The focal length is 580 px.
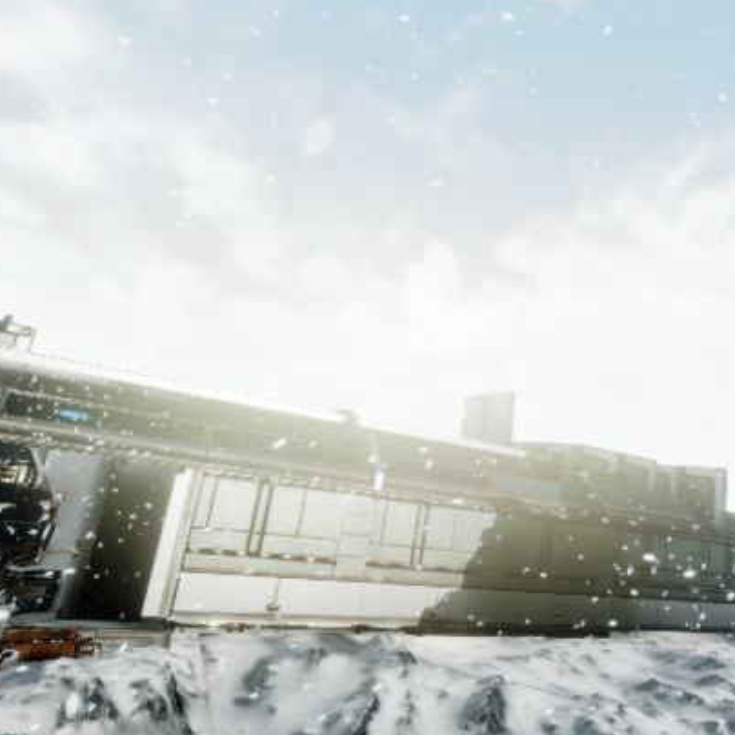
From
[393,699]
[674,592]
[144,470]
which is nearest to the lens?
[393,699]

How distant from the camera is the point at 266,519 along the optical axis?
1213 cm

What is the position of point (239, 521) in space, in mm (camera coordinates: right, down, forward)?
(-2359, 3011, 11953)

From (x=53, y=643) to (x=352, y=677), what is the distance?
174 inches

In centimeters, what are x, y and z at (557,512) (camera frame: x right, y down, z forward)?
(519, 393, 1514)

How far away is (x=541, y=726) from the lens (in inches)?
357

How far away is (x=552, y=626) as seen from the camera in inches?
561

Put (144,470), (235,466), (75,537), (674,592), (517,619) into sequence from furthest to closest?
(674,592) → (517,619) → (235,466) → (144,470) → (75,537)

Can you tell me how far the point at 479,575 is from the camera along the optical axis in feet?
44.9

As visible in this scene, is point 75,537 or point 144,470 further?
point 144,470

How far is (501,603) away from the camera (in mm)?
13815

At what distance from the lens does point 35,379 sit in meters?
13.3

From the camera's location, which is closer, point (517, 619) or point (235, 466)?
point (235, 466)

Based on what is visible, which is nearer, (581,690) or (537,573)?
(581,690)

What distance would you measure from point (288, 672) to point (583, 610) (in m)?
8.49

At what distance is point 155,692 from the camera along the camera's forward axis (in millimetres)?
8270

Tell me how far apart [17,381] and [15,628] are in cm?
517

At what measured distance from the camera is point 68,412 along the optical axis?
1793 cm

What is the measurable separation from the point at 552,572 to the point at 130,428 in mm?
13957

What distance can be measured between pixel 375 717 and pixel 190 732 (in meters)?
2.48

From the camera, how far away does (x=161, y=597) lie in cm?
1150

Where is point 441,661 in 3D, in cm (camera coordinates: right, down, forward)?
(153, 574, 1142)

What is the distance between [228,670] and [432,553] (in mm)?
4880
